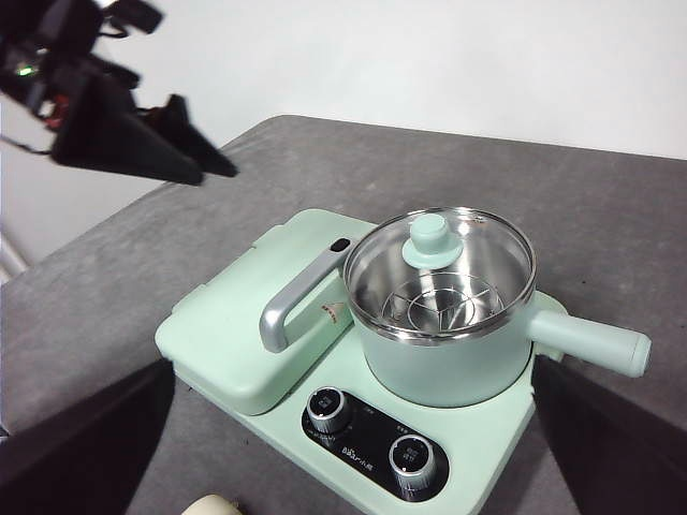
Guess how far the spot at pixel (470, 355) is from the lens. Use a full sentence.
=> The z-distance from the camera to the spot at pixel (470, 355) is 36.3 centimetres.
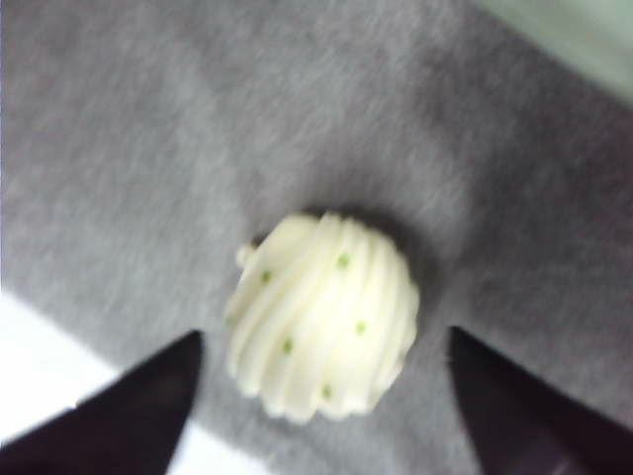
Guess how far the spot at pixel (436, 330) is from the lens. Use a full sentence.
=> The z-distance from the camera to the spot at pixel (436, 330) is 13.8 centimetres.
